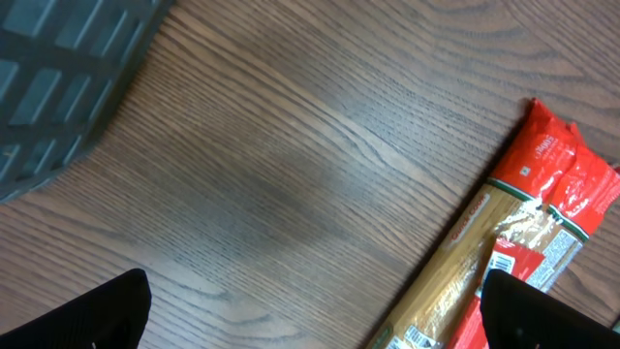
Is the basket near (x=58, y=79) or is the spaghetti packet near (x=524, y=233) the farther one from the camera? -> spaghetti packet
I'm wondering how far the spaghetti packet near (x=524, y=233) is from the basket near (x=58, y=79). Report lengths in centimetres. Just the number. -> 28.0
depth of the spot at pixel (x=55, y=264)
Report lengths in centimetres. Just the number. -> 23.7
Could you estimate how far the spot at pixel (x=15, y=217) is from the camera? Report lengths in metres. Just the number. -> 0.231
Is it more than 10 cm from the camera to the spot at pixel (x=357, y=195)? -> Yes
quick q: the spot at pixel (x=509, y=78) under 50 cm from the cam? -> Yes
